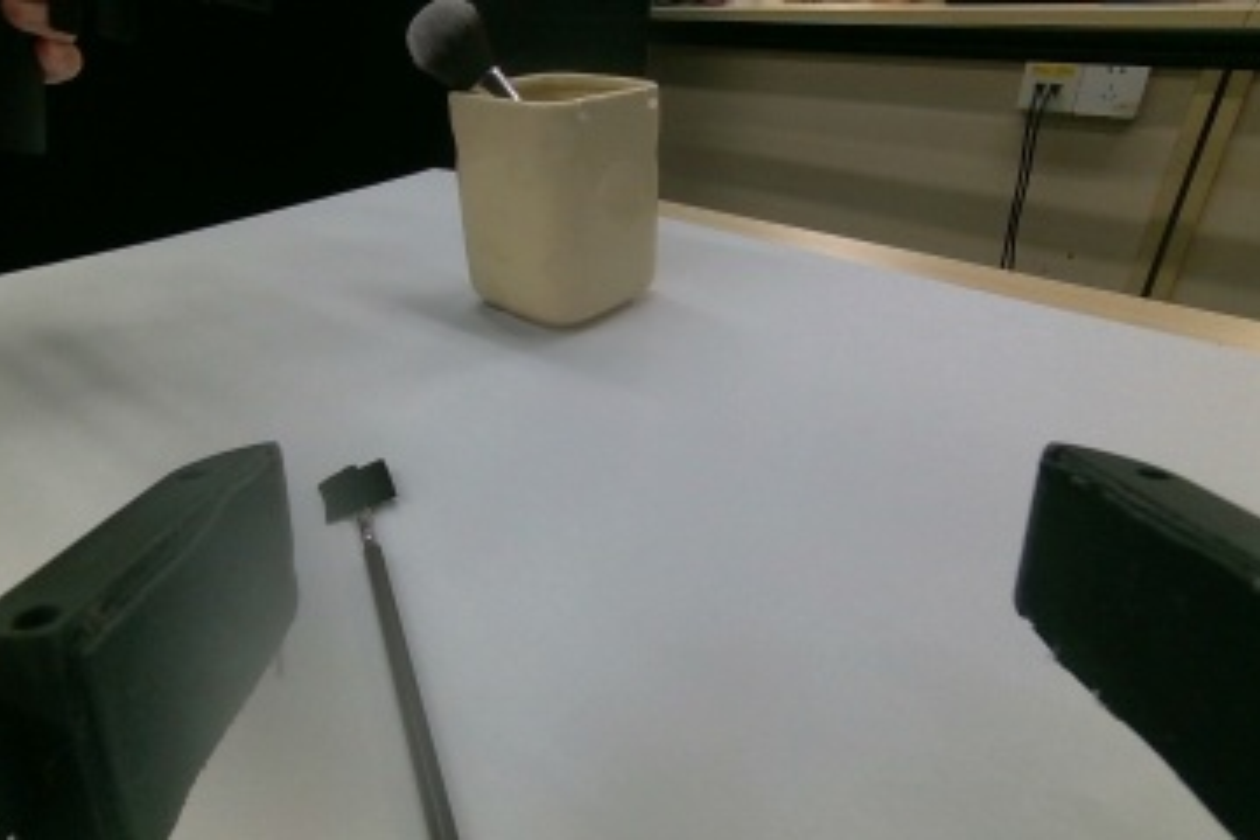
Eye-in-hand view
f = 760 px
[request] Is the cup at (558, 148) more than 5.8 cm wide, edge to edge? Format: JSON
[reply] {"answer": true}
[request] What depth would a depth sensor at the camera report for the cup at (558, 148)? I need it in centimetres. Format: JSON
[reply] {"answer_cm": 33.1}
